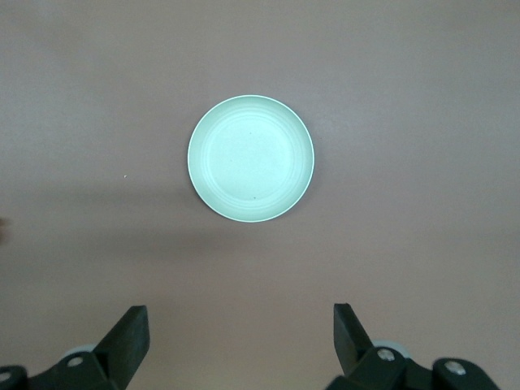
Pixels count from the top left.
Question: How far away along the pointing direction is the green plate near 249,158 from the gripper fingertips in centimetres?
Answer: The green plate near 249,158: 42.3 centimeters.

Question: In the gripper's frame of reference, is the green plate near 249,158 up or down from the jaws' axis, and how much in centimetres?
Answer: Just 8.1 centimeters up.

